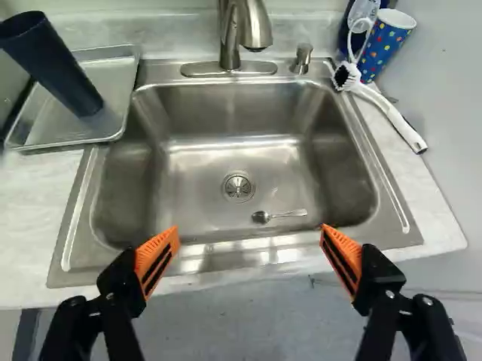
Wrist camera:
[request] Teleop here, how wide is the drain at (238, 188) so I can set the jaws in cm?
[reply] The drain at (238, 188) measures 9.4 centimetres across.
